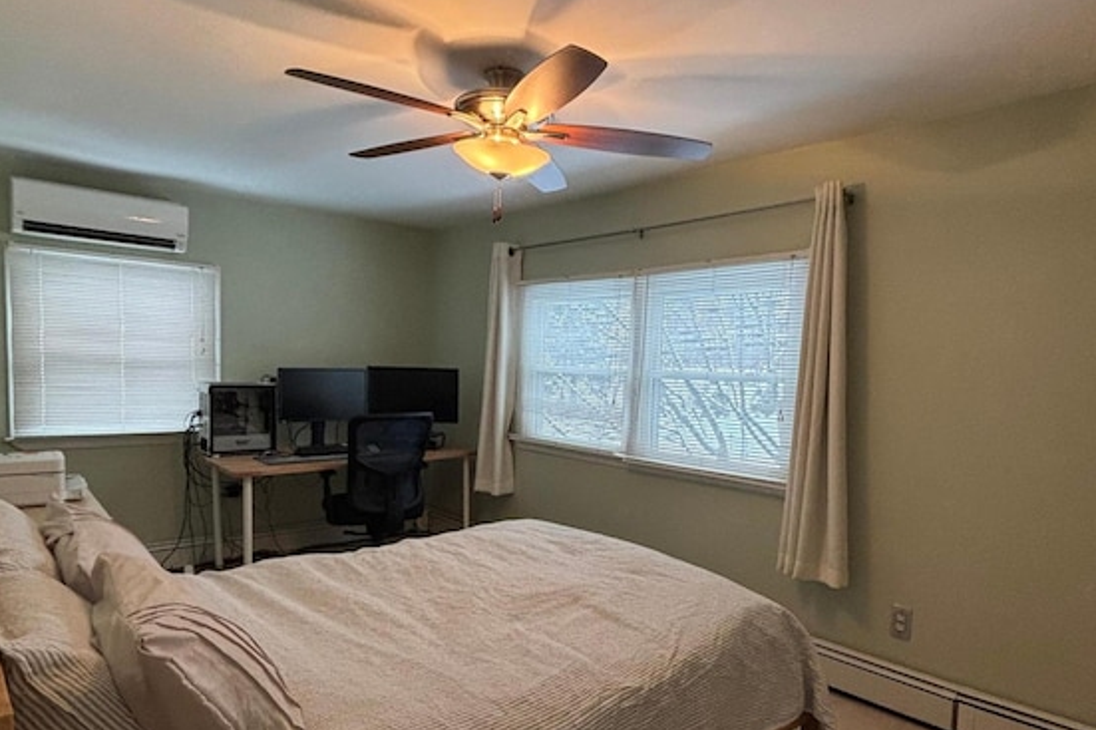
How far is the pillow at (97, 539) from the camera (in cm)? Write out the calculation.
Edge pixels: (50, 502), (100, 597)
Real size ≈ 28.8 cm
Apparent size = sqrt((100 - 50)^2 + (597 - 502)^2) = 107 px
Focal length ≈ 680 px
Distance from the camera = focal length * real size / apparent size = 680 * 28.8 / 107 = 183.0 cm
